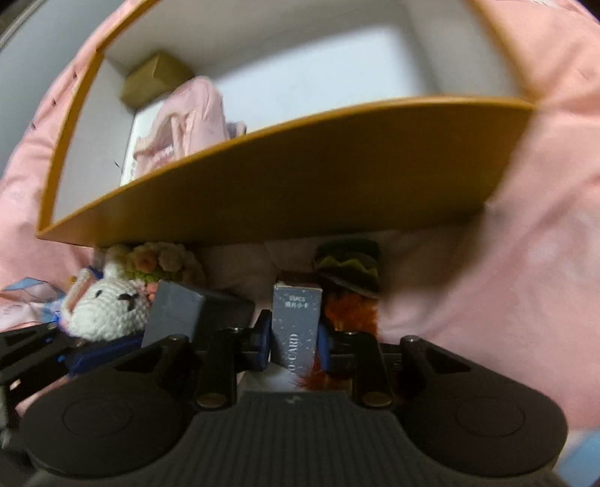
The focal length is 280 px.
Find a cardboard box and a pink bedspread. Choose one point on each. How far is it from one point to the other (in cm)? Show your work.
Cardboard box: pixel (296, 293), depth ≈ 11.2 cm
Pink bedspread: pixel (505, 290), depth ≈ 9.9 cm
Difference across the image ≈ 9.3 cm
Depth difference = 11.2 − 9.9 = 1.3 cm
Straight-line distance = √(difference across the image² + depth difference²) = √(9.3² + 1.3²) = 9.4 cm
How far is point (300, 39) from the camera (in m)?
0.202
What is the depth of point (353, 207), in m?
0.119
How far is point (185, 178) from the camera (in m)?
0.086
